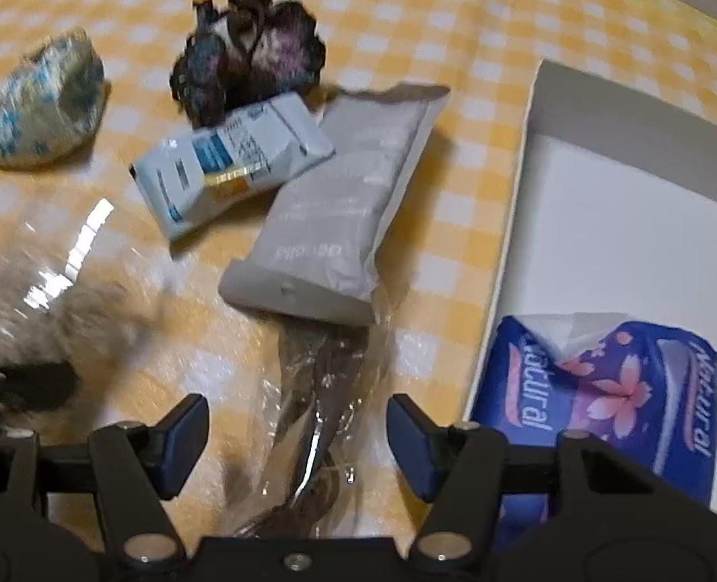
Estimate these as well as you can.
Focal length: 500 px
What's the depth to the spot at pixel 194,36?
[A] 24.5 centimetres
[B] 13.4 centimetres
[A] 24.5 centimetres
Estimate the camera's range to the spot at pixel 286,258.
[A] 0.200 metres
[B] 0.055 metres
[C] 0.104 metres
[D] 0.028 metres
[A] 0.200 metres
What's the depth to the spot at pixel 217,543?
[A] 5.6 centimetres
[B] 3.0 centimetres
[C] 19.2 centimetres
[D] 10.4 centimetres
[A] 5.6 centimetres
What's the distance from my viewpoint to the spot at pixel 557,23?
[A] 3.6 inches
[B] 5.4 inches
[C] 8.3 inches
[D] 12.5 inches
[D] 12.5 inches
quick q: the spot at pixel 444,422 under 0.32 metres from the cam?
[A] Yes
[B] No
[A] Yes
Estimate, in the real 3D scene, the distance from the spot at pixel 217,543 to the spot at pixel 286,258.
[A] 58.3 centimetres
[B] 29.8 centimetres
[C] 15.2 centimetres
[C] 15.2 centimetres
